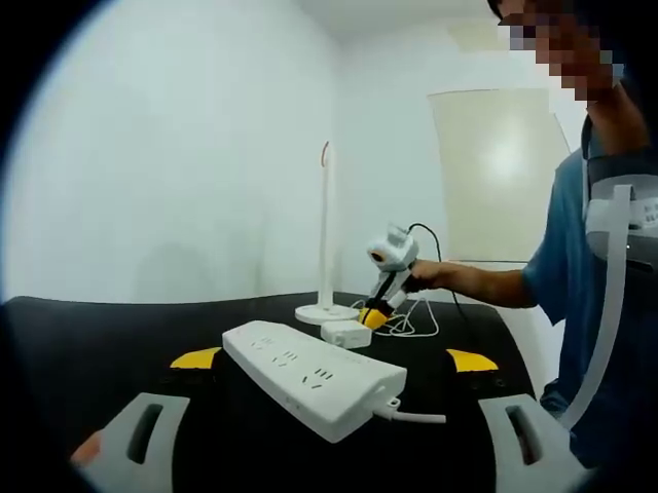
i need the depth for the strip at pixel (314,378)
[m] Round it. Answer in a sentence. The distance between the lens and the strip at pixel (314,378) is 0.15 meters.
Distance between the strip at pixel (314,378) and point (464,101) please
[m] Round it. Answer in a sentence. The distance separating the strip at pixel (314,378) and point (464,101) is roughly 1.07 meters.
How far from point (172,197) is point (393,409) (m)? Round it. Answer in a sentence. The distance separating point (393,409) and point (172,197) is roughly 0.61 meters.
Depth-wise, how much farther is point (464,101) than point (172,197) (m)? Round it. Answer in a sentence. The front-to-back separation from point (172,197) back to point (464,101) is 0.20 meters.
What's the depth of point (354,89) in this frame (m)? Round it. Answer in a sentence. From where the picture was taken, point (354,89) is about 0.98 meters away.
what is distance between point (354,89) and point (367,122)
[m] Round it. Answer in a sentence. The distance of point (354,89) from point (367,122) is about 0.29 meters.
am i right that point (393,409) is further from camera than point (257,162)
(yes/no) No
